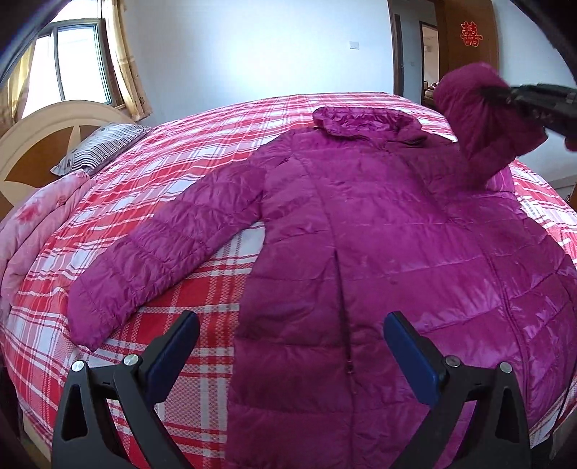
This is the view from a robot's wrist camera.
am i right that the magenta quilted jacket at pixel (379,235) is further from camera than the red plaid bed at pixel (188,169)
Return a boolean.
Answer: false
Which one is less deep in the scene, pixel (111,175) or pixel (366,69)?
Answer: pixel (111,175)
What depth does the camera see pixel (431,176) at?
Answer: 239 mm
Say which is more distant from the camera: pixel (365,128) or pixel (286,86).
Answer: pixel (286,86)
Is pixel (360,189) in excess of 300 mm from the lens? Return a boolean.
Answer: false
